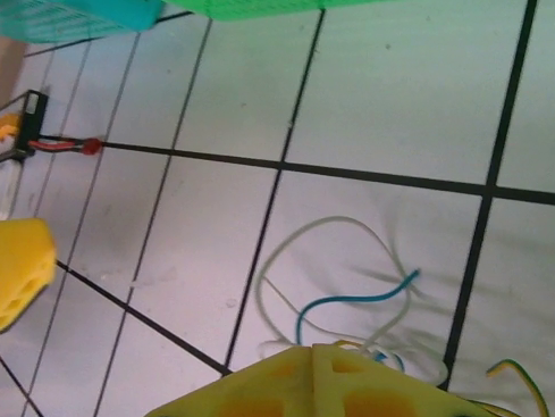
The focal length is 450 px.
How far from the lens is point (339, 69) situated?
204 millimetres

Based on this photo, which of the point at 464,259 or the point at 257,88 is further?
the point at 257,88

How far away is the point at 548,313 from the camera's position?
4.95 inches

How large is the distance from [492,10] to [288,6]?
4.08 inches

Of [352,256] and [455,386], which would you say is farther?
[352,256]

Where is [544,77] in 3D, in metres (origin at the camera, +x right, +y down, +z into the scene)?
(0.087, -0.043, 0.141)

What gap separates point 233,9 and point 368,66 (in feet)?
0.316

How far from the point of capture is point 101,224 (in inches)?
12.99

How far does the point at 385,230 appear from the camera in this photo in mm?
169

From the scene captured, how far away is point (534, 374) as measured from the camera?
125mm

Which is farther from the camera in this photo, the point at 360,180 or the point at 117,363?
the point at 117,363

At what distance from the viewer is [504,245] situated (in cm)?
13.8

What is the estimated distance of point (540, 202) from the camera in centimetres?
13.4

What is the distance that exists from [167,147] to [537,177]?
220mm

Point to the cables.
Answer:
(366,299)

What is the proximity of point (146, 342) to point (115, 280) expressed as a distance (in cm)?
5.9

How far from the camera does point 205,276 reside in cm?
23.6

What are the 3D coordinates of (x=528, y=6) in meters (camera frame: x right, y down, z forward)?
(0.087, -0.070, 0.149)
